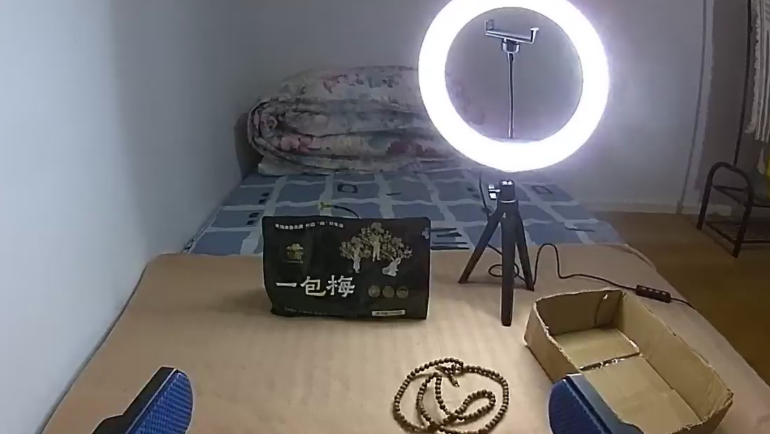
Input: Suppose the fingers open to 10 inches. Is the black snack bag @ (x=348, y=269) too wide to slip between them?
[A] Yes
[B] No
Output: [B]
Input: In this wrist photo, which way must the tripod @ (x=512, y=90) be shifted sideways to sit at the horizontal centre?
[A] right
[B] left
Output: [B]
Input: The empty cardboard box @ (x=674, y=364) is the goal: which vertical direction on screen gets the tripod @ (x=512, y=90) there?
[A] down
[B] up
Output: [A]
Input: Which direction, right or left, would a robot push the tripod @ (x=512, y=90) to get it to the empty cardboard box @ (x=674, y=364)?
[A] left
[B] right
Output: [B]
Input: With respect to the tripod @ (x=512, y=90), what is the relative position of the black snack bag @ (x=348, y=269) along the camera's left/right, up/down and forward/back axes?
[A] left: 9 inches, up: 9 inches, forward: 3 inches
[B] right: 9 inches, up: 9 inches, forward: 3 inches
[C] left: 9 inches, down: 9 inches, forward: 3 inches
[D] right: 9 inches, down: 9 inches, forward: 3 inches
Output: [C]
